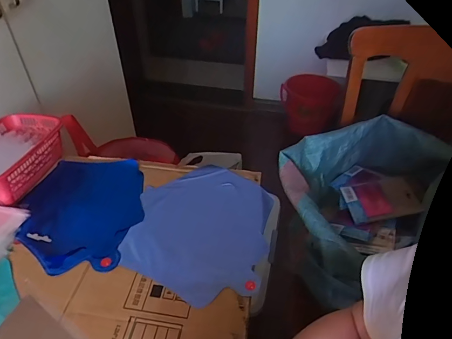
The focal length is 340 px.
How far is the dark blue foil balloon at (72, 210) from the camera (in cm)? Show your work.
Edges: (20, 203), (141, 203)
True size ≈ 21.9 cm
Apparent size = 141 - 20 = 121 px
Depth = focal length × true size / apparent size = 340 × 21.9 / 121 = 61.5 cm
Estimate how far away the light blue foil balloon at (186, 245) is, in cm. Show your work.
Edges: (119, 244), (269, 244)
True size ≈ 26.2 cm
Apparent size = 269 - 119 = 150 px
Depth = focal length × true size / apparent size = 340 × 26.2 / 150 = 59.4 cm
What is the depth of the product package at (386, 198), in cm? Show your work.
Edges: (347, 206), (413, 192)
True size ≈ 16.6 cm
Apparent size = √((413 - 347)² + (206 - 192)²) = 67 px
Depth = focal length × true size / apparent size = 340 × 16.6 / 67 = 84.2 cm
